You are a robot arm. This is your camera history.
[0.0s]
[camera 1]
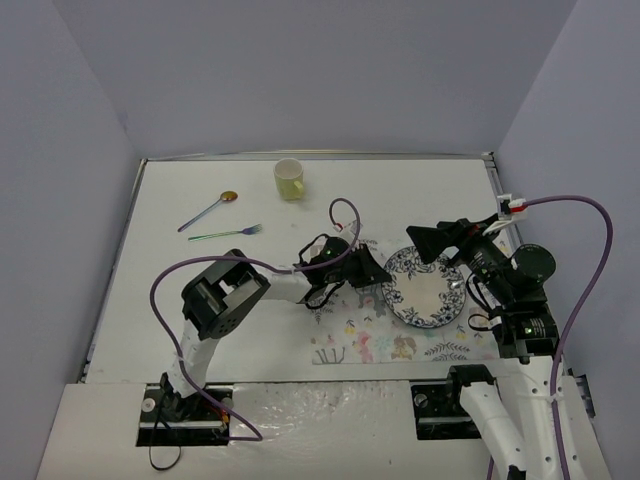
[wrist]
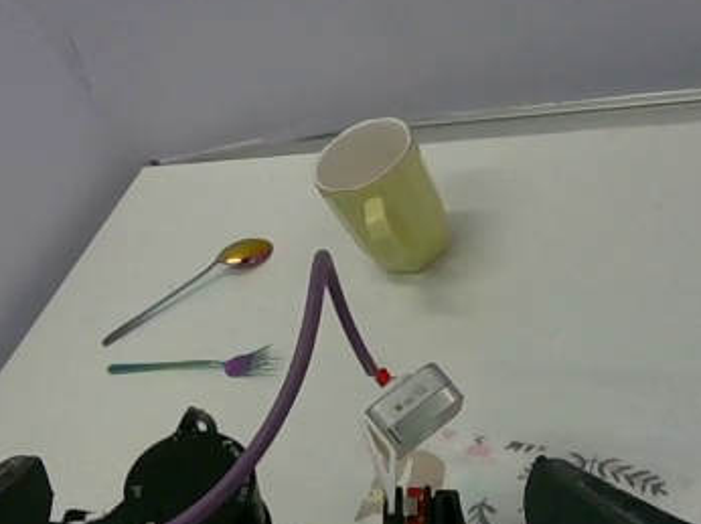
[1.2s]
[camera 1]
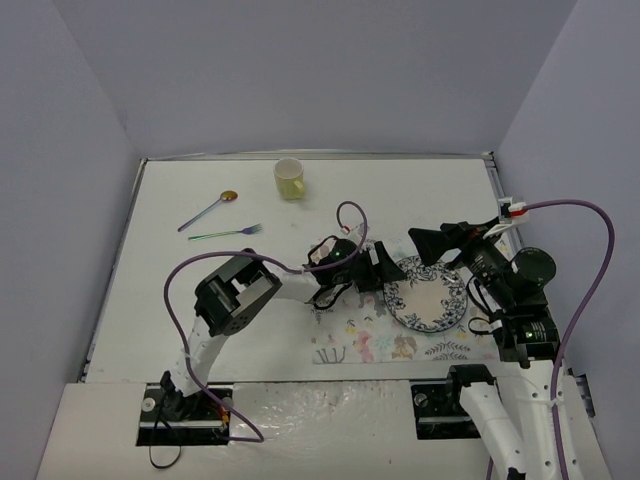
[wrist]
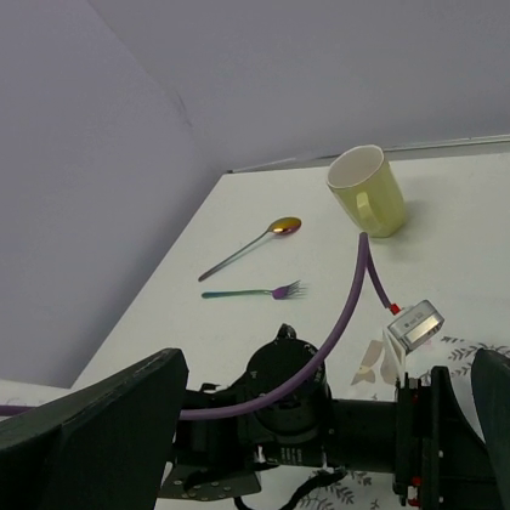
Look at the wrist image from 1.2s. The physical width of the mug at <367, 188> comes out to 77 mm.
